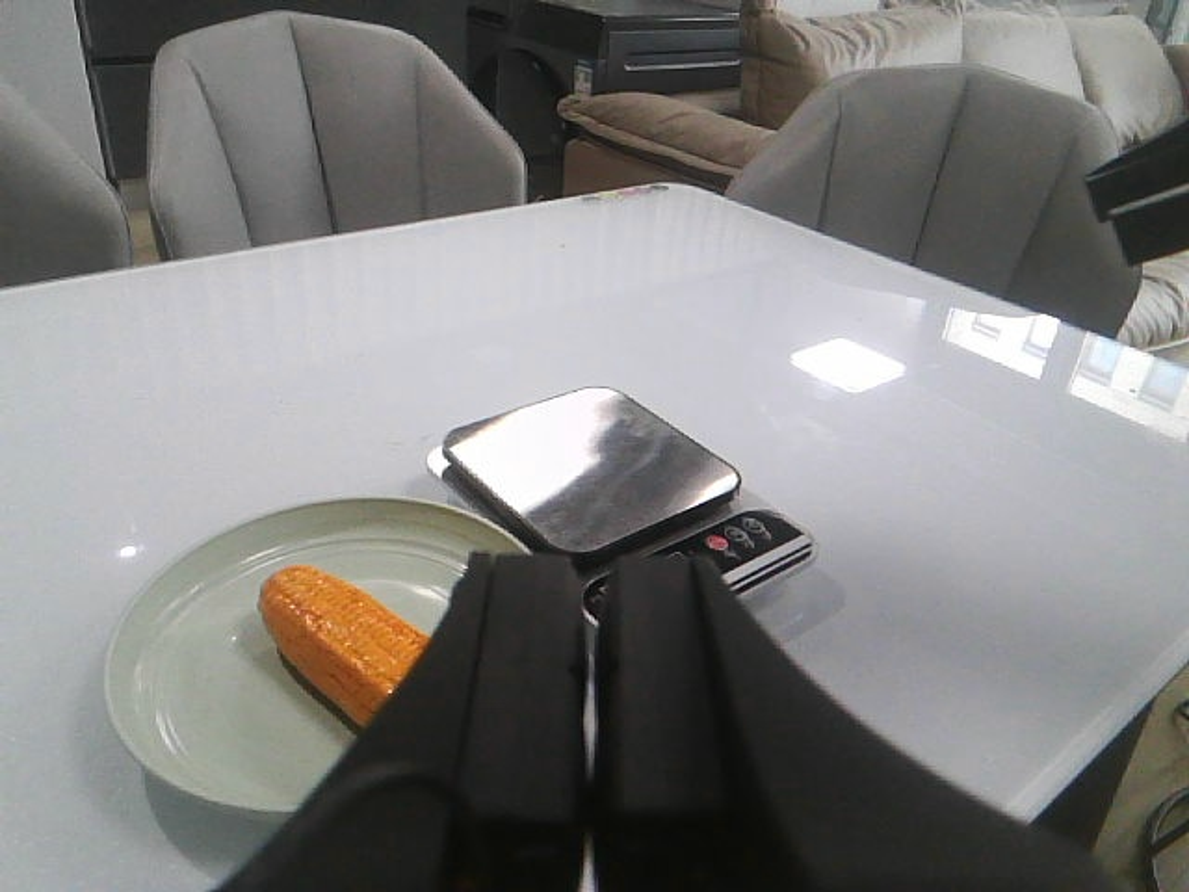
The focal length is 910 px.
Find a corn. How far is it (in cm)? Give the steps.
Location: (339, 642)
Edge pixels: (297, 677), (365, 591)
Size in pixels = sqrt((365 - 297)^2 + (677 - 591)^2) = 110 px
Real size: about 4.7 cm
Depth = focal length * real size / size in pixels = 910 * 4.7 / 110 = 38.9 cm
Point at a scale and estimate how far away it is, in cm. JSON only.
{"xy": [591, 471], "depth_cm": 52.6}
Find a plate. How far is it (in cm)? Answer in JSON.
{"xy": [188, 697], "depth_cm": 39.8}
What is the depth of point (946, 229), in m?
1.149
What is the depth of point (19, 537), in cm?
50.2
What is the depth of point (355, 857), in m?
0.062
